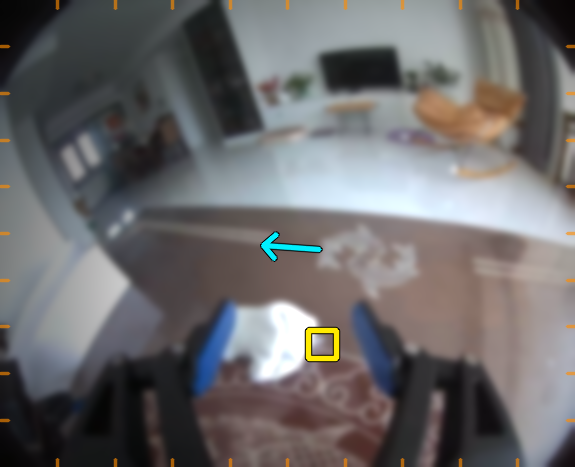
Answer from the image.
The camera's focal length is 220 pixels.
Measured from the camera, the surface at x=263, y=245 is one foot away.
